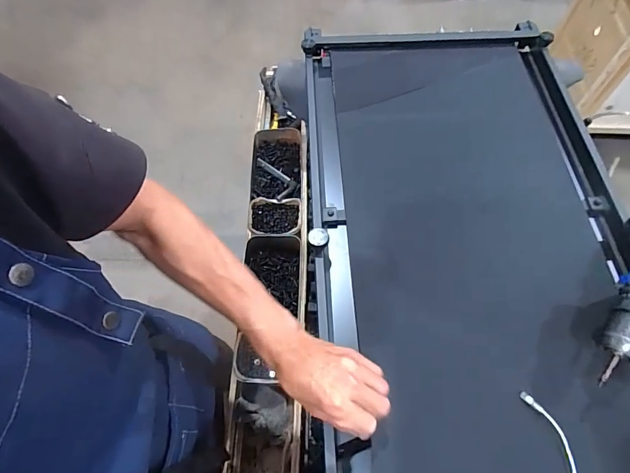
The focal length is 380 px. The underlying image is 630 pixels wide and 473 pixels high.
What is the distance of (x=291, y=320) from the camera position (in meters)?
0.454

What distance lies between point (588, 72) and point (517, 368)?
1664mm

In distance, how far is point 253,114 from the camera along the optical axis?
6.821 ft

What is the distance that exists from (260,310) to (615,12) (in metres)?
1.942

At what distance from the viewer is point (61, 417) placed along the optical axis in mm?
263

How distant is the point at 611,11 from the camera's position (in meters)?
1.542

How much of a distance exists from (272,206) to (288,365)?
55.9cm

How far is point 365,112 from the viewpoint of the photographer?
0.711 meters

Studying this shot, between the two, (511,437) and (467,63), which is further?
(467,63)

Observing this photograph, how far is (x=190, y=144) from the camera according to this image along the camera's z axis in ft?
7.168

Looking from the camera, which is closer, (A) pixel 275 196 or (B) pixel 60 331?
(B) pixel 60 331

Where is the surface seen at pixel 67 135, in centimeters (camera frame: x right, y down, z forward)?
(-17.5, -7.1, 27.2)

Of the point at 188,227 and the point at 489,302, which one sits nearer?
the point at 188,227

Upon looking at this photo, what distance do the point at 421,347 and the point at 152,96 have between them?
6.796ft

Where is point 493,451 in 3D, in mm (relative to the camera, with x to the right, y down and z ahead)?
(219, 264, 469)

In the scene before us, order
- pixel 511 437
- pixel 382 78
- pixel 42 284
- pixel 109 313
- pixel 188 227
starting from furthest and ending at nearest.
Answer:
pixel 382 78 > pixel 511 437 > pixel 188 227 > pixel 109 313 > pixel 42 284

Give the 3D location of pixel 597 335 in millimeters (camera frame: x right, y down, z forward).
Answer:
(381, 133, 513)

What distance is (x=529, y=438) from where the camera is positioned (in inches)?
18.30

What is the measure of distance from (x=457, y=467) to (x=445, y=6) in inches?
101.54

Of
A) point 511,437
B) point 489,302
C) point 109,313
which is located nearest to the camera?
point 109,313

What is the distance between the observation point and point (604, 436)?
46.0 cm

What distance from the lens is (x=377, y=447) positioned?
0.499m

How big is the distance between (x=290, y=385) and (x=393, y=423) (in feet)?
0.589
